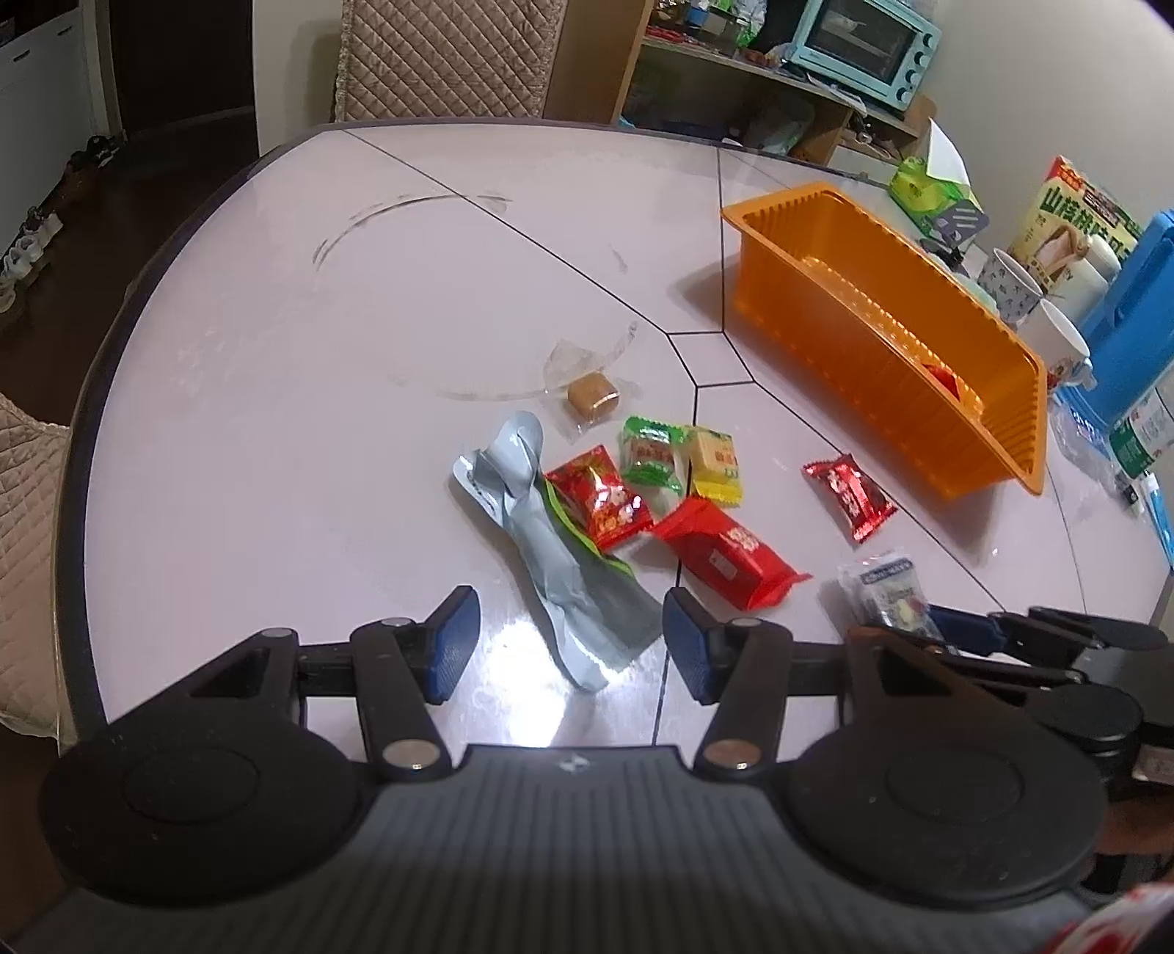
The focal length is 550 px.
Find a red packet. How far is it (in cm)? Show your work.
Pixel: (726, 557)
Endpoints: (705, 586), (748, 530)
Span in pixels = √((748 - 705)² + (586 - 530)²) = 71 px
Actual span ≈ 3.1 cm
Distance from the camera = focal length · actual span / span in pixels = 550 · 3.1 / 71 = 24.0 cm
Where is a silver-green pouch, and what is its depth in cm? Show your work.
Pixel: (557, 557)
Endpoints: (485, 448), (630, 666)
Span in pixels = √((630 - 485)² + (666 - 448)²) = 262 px
Actual span ≈ 10.9 cm
Distance from the camera = focal length · actual span / span in pixels = 550 · 10.9 / 262 = 22.9 cm
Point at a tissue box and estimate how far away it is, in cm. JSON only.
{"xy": [928, 195], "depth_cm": 60.1}
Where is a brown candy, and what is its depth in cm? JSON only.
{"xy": [591, 392], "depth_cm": 27.6}
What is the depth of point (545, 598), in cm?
21.1
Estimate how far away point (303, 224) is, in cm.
33.6
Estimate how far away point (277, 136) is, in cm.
103.9
